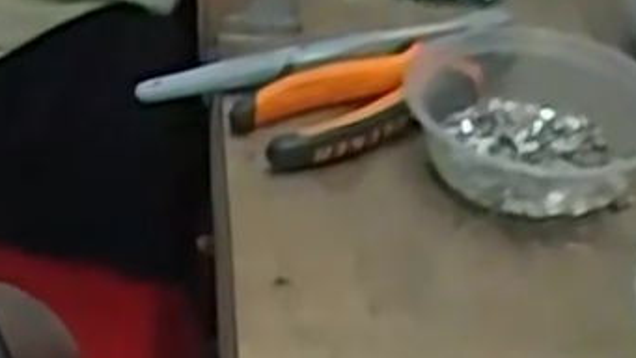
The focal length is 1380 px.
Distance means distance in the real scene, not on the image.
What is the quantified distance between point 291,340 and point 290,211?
84 mm

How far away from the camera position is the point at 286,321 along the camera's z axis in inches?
21.03

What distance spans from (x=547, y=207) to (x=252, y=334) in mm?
145

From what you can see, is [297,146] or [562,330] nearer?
[562,330]

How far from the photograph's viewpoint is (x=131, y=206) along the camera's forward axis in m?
0.847

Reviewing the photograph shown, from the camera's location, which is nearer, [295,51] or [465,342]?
[465,342]

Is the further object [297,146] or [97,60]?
[97,60]

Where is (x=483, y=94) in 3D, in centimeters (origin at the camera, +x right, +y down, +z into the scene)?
(7.8, -4.0, 65.8)

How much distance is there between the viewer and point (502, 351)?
1.741ft

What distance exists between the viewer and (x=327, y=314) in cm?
54.0

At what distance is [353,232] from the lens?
1.906 feet

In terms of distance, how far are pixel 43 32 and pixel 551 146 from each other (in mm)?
415

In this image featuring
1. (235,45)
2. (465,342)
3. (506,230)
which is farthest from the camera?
(235,45)

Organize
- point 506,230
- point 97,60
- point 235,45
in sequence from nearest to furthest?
1. point 506,230
2. point 235,45
3. point 97,60

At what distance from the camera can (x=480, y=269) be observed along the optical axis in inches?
22.68

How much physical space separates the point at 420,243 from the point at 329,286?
5.4 cm

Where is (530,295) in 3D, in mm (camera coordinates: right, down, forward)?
(85, 47, 559)

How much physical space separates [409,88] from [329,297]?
125 millimetres

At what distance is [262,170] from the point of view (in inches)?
23.98

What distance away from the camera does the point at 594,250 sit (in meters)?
0.583

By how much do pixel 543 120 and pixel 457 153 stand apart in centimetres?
5.9

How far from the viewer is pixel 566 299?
55.5cm

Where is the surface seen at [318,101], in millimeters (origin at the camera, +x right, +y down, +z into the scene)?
(0, -36, 639)
